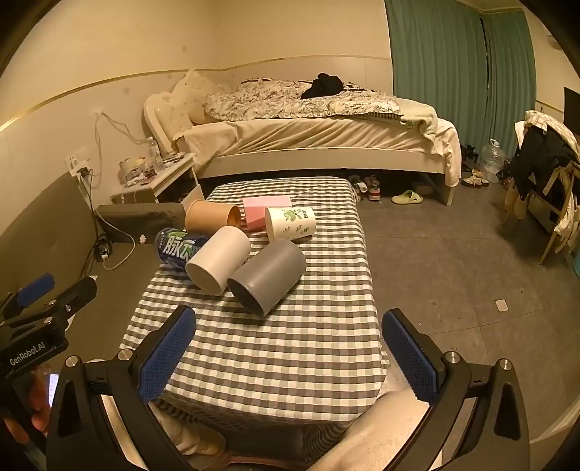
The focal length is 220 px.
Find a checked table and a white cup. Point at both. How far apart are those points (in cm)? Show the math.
Checked table: at (283, 348), depth ~ 26.4 cm
White cup: at (218, 265), depth ~ 31.2 cm
Gap across the image ~ 14.0 cm
Depth gap = 31.2 - 26.4 = 4.8 cm
Total distance = sqrt(gap across the image**2 + depth gap**2) = sqrt(14.0**2 + 4.8**2) = 14.8 cm
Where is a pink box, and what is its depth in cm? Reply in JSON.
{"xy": [253, 212], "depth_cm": 43.2}
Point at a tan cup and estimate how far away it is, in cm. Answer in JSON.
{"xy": [212, 217], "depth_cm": 39.3}
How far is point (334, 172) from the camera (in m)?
1.43
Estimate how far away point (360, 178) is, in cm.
147.5
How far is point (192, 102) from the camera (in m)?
1.52
